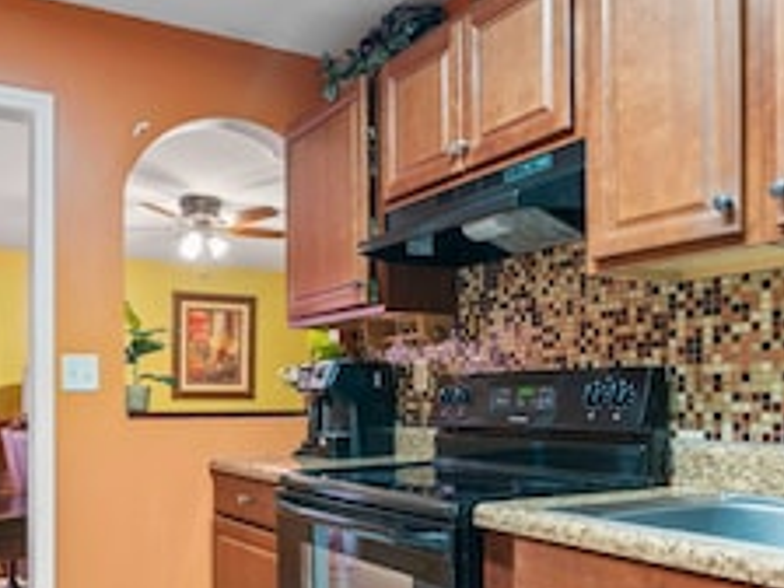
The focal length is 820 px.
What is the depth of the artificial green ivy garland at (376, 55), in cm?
249.4
